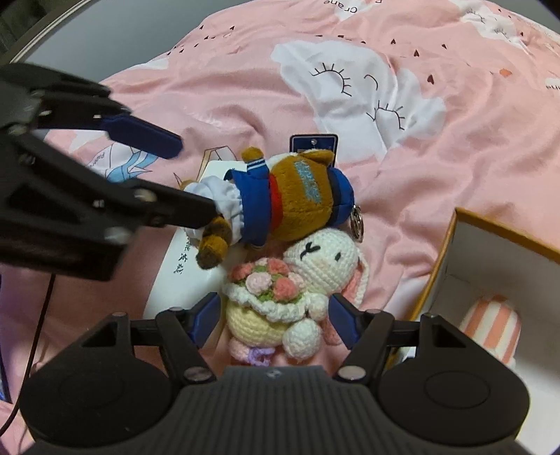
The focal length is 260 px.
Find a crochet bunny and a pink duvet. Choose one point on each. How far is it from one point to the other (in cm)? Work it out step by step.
Crochet bunny: pixel (331, 264), depth ≈ 18.5 cm
Pink duvet: pixel (438, 97), depth ≈ 22.6 cm
Difference across the image ≈ 23.0 cm
Depth difference = 22.6 - 18.5 = 4.1 cm
Distance = √(difference across the image² + depth difference²) = √(23.0² + 4.1²) = 23.4 cm
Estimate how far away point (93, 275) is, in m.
0.067
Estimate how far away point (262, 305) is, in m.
0.163
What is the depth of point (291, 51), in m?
0.273
